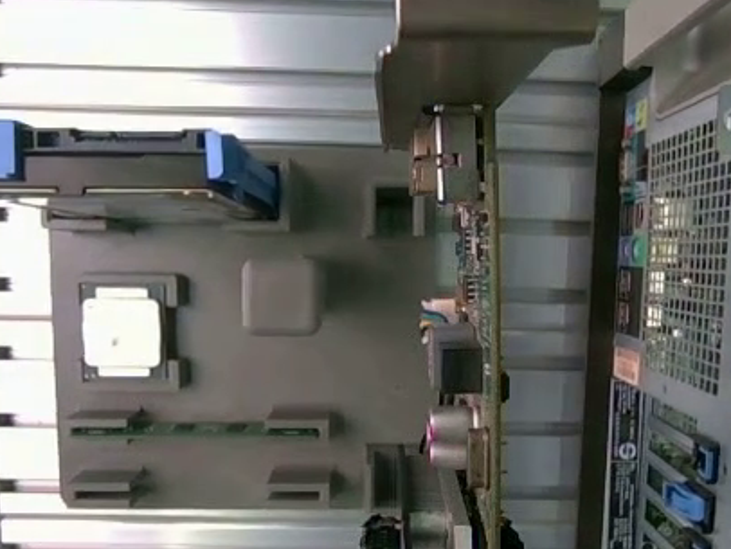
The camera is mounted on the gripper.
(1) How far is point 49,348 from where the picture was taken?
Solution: about 16.5 inches
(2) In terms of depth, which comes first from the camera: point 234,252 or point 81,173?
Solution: point 81,173
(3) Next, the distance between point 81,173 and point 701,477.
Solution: about 10.4 inches
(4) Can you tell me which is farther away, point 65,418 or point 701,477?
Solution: point 65,418
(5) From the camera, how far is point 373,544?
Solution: about 5.2 inches
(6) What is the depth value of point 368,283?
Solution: about 16.1 inches
